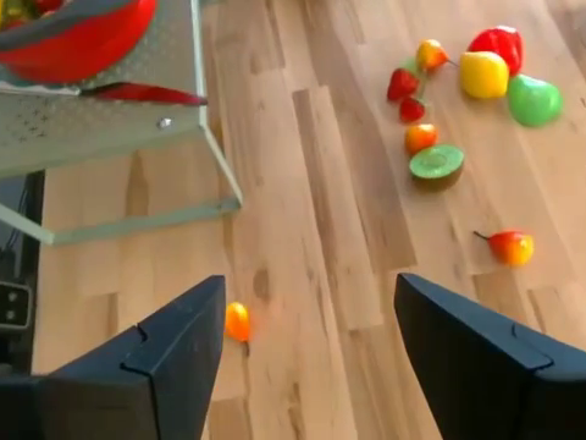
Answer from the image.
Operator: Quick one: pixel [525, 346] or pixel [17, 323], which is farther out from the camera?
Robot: pixel [17, 323]
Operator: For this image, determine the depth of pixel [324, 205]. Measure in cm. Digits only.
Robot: 41.7
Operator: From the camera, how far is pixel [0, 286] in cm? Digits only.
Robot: 38.3
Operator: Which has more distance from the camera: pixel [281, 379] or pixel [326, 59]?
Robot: pixel [326, 59]
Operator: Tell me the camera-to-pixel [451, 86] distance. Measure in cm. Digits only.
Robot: 44.8
